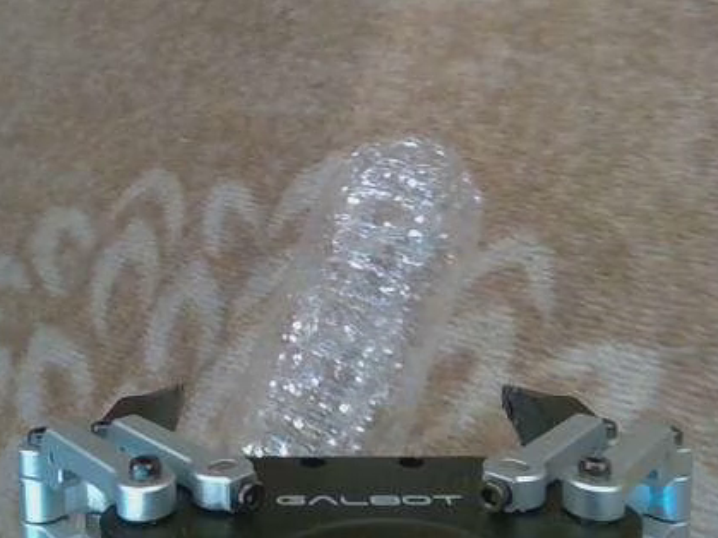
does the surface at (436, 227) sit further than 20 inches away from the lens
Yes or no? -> No
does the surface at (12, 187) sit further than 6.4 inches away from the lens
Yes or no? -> Yes
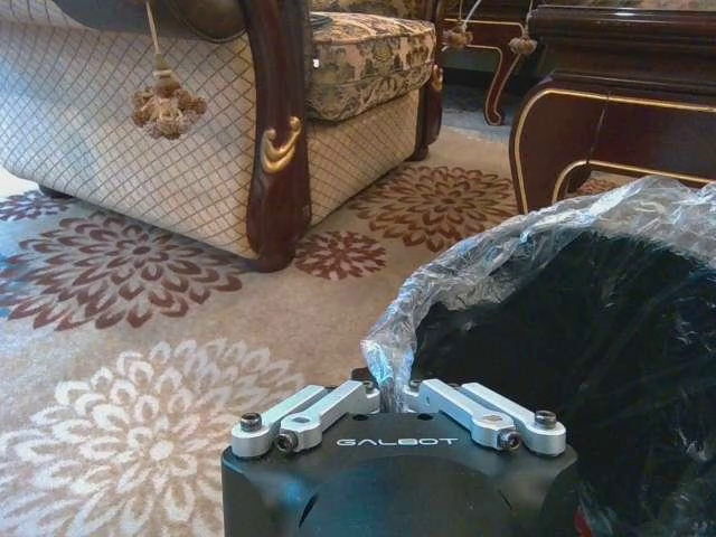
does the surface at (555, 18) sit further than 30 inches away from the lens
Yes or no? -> No
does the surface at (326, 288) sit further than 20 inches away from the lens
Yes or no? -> Yes
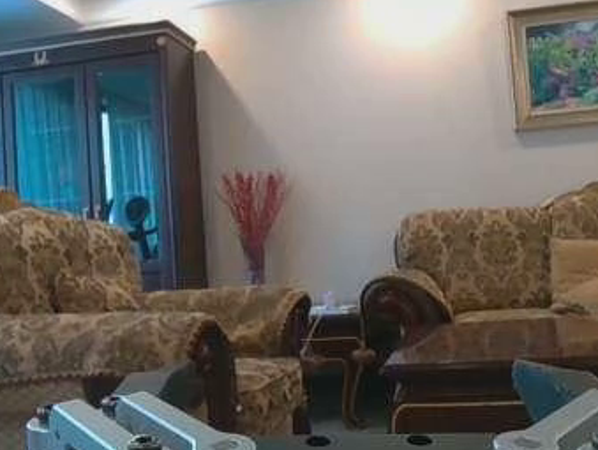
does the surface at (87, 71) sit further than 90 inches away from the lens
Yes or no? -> Yes
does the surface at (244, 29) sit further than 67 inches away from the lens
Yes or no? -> Yes
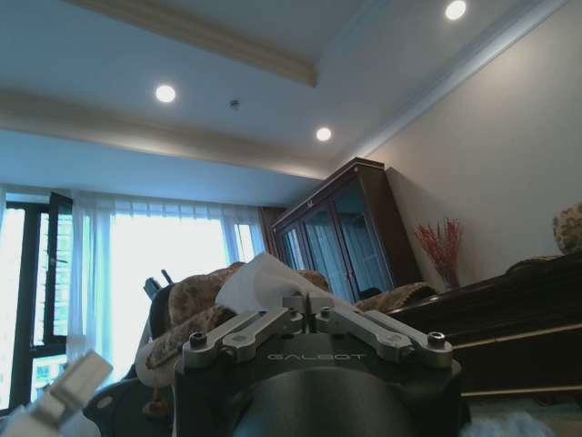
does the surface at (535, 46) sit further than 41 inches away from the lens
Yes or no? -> Yes
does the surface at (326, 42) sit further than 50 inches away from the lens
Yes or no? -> Yes
